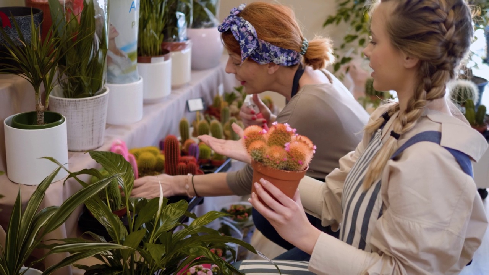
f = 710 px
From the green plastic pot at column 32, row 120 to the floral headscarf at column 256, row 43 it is 2.0 feet.
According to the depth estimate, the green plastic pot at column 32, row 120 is 5.7 feet from the camera.
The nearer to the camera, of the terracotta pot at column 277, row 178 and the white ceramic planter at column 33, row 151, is the terracotta pot.
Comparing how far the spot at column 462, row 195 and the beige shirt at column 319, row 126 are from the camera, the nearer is the spot at column 462, row 195.
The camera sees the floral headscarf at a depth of 6.3 feet.
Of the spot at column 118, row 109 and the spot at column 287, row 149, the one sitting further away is the spot at column 118, row 109.
